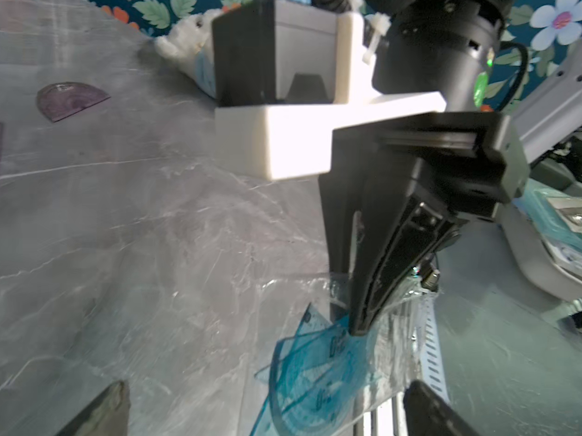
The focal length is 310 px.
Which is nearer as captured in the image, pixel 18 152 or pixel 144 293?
pixel 144 293

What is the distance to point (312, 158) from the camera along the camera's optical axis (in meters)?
0.096

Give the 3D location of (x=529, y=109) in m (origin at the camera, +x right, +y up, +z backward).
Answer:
(0.264, 0.113, -0.361)

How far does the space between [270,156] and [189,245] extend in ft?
1.043

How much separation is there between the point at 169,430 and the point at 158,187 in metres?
0.266

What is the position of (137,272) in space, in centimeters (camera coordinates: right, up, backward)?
(-16.8, -5.5, -32.8)

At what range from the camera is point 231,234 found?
0.416m

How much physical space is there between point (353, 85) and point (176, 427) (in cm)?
29.4

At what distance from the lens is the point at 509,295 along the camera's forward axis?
24.44 inches

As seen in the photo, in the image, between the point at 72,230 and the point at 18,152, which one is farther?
the point at 18,152

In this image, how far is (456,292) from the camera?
0.555m

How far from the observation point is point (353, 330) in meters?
0.158

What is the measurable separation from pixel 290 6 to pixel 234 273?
0.330 metres

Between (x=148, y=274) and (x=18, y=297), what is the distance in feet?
0.366

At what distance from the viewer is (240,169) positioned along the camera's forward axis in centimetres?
9.4

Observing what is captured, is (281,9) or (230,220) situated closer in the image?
(281,9)

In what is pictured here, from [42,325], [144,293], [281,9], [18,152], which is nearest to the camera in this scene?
[281,9]

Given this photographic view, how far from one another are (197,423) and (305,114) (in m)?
0.286

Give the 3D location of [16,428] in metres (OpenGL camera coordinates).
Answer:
(-0.206, -0.149, -0.219)

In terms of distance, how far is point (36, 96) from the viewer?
15.93 inches

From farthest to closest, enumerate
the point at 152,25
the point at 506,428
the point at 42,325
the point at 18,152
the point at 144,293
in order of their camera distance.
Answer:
the point at 152,25 → the point at 506,428 → the point at 18,152 → the point at 144,293 → the point at 42,325

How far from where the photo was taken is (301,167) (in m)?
0.094

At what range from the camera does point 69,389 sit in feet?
0.807
